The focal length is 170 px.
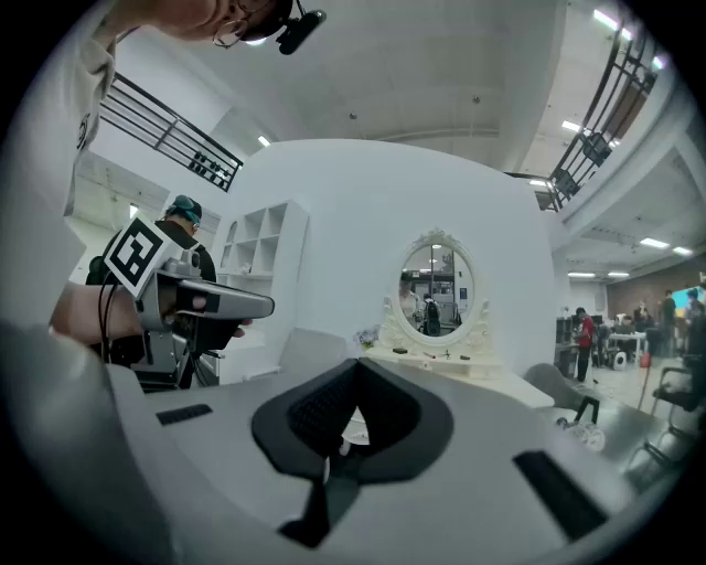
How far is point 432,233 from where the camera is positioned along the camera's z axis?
3.157 ft

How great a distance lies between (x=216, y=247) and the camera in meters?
1.962

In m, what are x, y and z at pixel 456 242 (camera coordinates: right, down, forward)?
(0.613, -0.225, 0.912)

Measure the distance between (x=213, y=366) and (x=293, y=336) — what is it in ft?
2.034

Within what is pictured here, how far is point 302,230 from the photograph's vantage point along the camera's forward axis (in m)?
1.445

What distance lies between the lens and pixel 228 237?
1.675 meters

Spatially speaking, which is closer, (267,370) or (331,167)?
(267,370)

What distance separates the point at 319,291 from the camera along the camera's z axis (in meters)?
1.282

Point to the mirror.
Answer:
(437,286)

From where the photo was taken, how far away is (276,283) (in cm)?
118.0

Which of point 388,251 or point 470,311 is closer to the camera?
point 470,311

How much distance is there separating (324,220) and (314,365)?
3.815ft

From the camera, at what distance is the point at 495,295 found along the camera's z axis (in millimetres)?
792

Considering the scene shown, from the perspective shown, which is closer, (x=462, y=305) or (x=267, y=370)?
(x=462, y=305)

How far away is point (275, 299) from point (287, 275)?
223mm

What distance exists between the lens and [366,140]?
1.475 metres

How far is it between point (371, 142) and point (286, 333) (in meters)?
1.985

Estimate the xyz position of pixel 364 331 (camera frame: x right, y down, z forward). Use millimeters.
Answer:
(59, 326, 1009)
